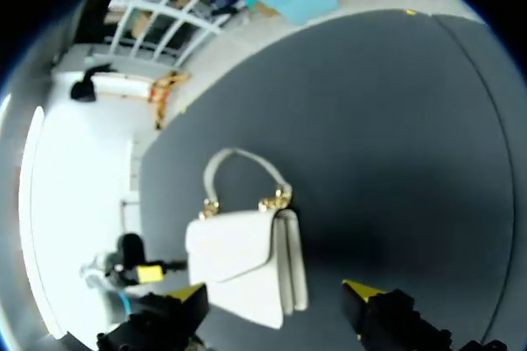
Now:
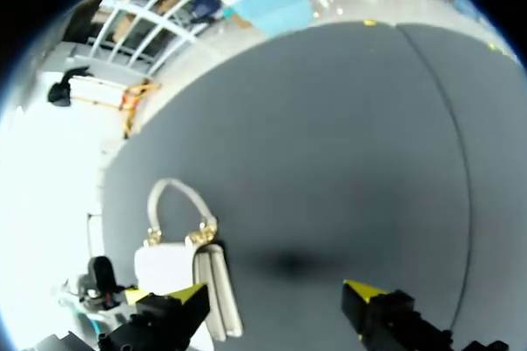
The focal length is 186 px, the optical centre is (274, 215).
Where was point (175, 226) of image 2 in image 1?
[234, 198]
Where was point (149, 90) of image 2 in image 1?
[178, 81]
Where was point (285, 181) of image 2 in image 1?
[364, 147]
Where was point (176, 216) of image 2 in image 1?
[238, 187]
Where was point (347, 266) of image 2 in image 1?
[423, 227]
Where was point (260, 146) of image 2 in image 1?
[336, 116]
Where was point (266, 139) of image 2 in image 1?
[341, 109]
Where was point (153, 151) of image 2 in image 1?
[206, 127]
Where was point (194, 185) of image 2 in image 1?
[262, 154]
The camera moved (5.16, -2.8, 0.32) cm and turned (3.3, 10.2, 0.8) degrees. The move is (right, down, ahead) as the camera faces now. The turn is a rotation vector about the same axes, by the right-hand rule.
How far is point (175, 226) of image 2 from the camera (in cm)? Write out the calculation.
Match in image 1: (234, 198)
Lens distortion: too large to triangulate
Estimated depth ≈ 27.1 cm
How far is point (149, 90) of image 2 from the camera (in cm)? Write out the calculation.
Match in image 1: (178, 81)
Lens distortion: too large to triangulate
Estimated depth ≈ 187.7 cm
